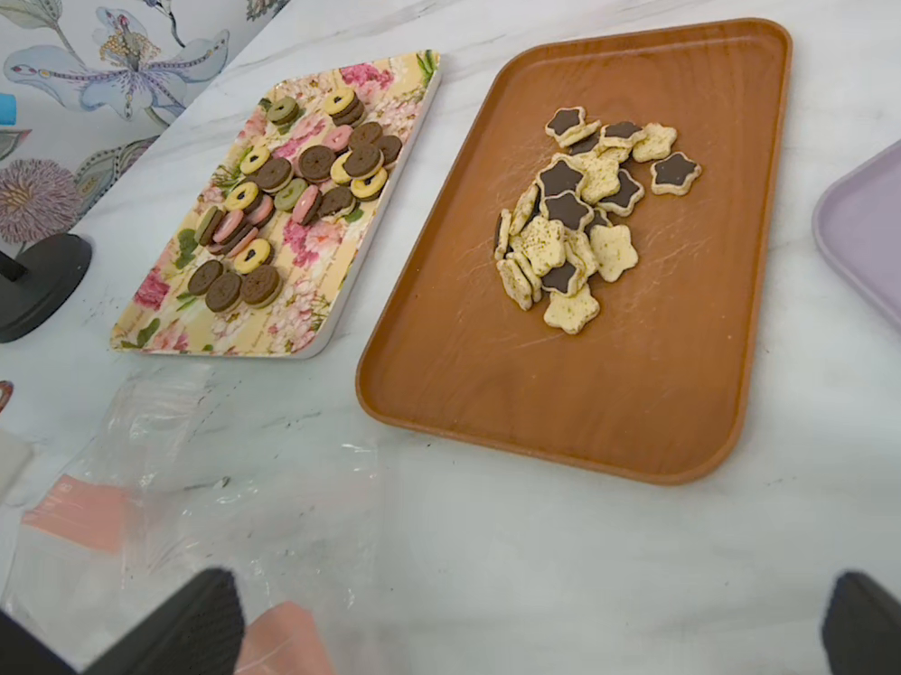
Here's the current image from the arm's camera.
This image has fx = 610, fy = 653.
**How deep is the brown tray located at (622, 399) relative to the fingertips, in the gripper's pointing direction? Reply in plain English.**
That'd be 18.4 centimeters.

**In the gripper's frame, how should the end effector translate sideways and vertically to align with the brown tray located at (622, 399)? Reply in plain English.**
Move the gripper 4.3 centimeters right and 10.2 centimeters down.

